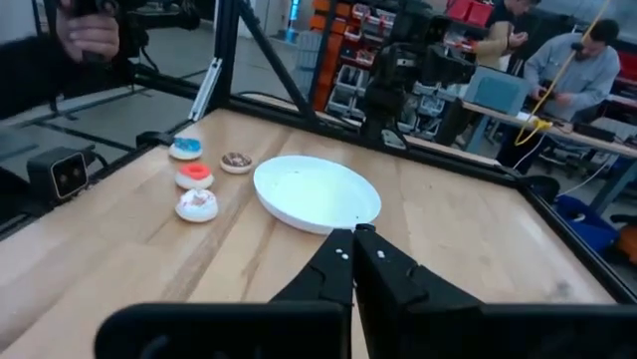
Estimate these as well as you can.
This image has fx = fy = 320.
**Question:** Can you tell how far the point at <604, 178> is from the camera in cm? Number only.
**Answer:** 269

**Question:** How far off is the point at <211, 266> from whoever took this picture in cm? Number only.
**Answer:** 33

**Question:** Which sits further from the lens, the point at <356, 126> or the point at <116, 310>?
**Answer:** point at <356, 126>

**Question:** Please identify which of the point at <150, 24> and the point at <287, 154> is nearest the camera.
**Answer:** point at <287, 154>

